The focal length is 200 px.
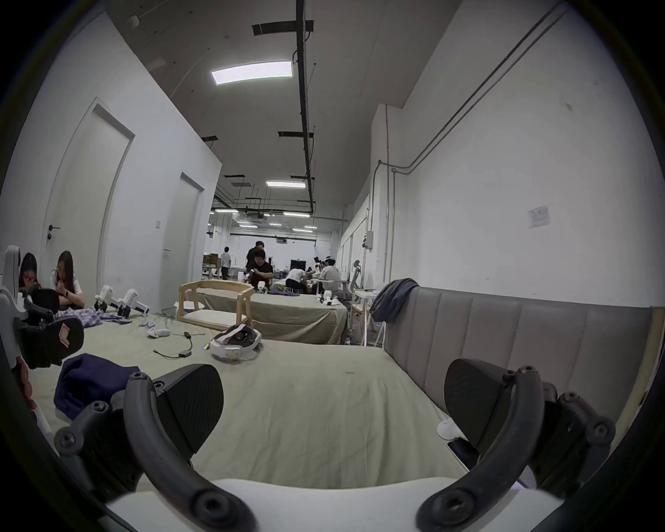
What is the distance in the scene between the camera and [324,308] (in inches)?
84.22

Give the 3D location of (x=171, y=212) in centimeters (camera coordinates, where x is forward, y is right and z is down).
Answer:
(242.8, -262.7, -89.3)

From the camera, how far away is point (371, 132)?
4865mm

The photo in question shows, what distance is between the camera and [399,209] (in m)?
3.82

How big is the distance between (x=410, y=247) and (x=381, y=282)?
902mm

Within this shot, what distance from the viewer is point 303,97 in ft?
8.27

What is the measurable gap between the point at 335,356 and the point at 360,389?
1.011 feet

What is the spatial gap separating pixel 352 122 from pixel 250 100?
9.523ft

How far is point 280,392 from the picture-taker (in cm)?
53.6

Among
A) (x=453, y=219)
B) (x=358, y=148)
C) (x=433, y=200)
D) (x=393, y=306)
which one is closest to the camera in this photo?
(x=393, y=306)

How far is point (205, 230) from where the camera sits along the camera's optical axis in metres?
3.56

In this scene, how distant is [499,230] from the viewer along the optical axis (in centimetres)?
149.2

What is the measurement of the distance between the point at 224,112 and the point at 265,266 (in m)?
4.79

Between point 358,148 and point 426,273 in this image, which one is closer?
point 426,273

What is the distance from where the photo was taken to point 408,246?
371.0 centimetres

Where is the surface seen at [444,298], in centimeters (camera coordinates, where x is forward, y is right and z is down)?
(57.1, 36.3, 10.1)

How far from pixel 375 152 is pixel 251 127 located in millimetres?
3876

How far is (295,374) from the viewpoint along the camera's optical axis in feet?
2.23

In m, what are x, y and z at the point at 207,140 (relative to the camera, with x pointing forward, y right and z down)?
(5.045, -4.362, -4.424)

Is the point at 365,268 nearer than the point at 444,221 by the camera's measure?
No

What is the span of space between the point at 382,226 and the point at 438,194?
1379 mm

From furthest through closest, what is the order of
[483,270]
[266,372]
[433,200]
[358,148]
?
[358,148]
[433,200]
[483,270]
[266,372]

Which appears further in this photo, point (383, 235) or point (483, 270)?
point (383, 235)
